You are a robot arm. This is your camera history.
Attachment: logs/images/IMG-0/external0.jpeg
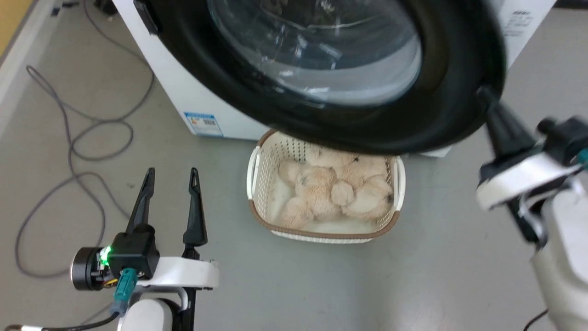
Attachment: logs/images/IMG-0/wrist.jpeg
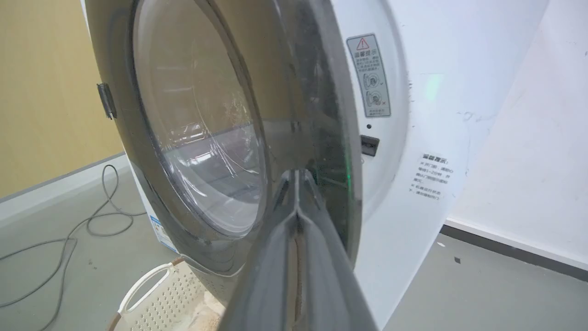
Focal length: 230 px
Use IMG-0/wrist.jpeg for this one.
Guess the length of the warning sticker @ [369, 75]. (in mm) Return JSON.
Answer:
{"value_mm": 82}
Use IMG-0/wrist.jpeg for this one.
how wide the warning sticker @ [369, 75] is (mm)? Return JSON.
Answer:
{"value_mm": 25}
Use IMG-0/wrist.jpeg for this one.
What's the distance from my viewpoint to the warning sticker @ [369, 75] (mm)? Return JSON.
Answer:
{"value_mm": 223}
